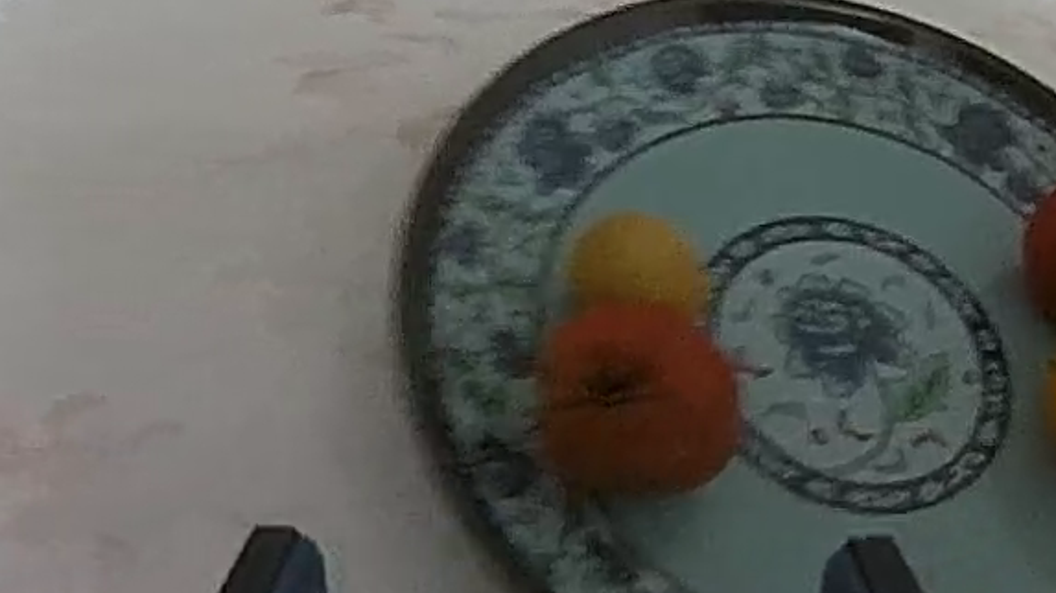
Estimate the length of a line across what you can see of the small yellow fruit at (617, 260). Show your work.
True size ≈ 2.4 cm
Edges: (567, 256), (703, 267)
Apparent size = sqrt((703 - 567)^2 + (267 - 256)^2) = 136 px
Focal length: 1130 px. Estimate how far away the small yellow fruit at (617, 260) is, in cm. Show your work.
Depth = focal length * true size / apparent size = 1130 * 2.4 / 136 = 19.9 cm
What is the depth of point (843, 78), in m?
0.253
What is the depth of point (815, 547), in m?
0.187
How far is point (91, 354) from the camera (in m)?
0.195
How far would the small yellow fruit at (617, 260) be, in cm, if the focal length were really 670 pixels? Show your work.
Depth = focal length * true size / apparent size = 670 * 2.4 / 136 = 11.8 cm
